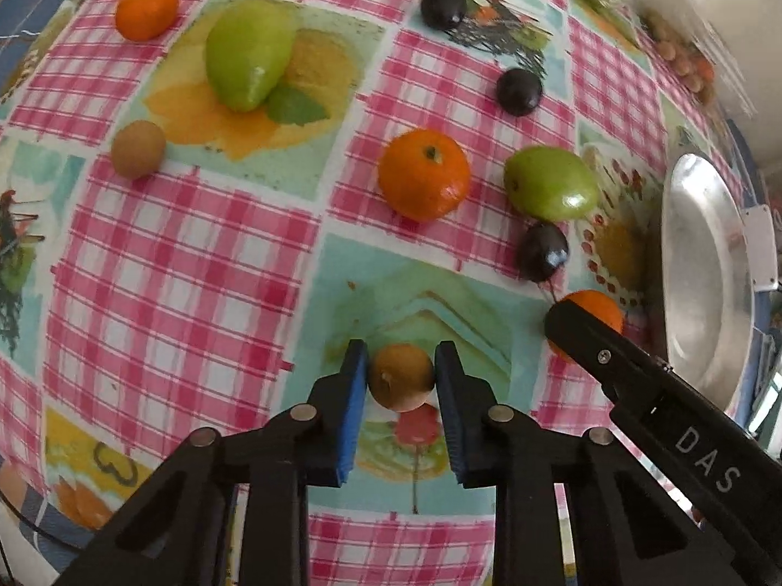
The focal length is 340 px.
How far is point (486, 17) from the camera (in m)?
0.180
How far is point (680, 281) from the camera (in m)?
0.197
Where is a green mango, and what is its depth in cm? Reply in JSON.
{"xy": [248, 51], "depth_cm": 10.6}
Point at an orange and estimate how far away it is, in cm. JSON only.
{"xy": [423, 171], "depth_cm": 11.7}
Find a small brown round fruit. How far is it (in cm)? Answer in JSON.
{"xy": [402, 371], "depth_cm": 11.1}
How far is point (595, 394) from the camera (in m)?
0.158
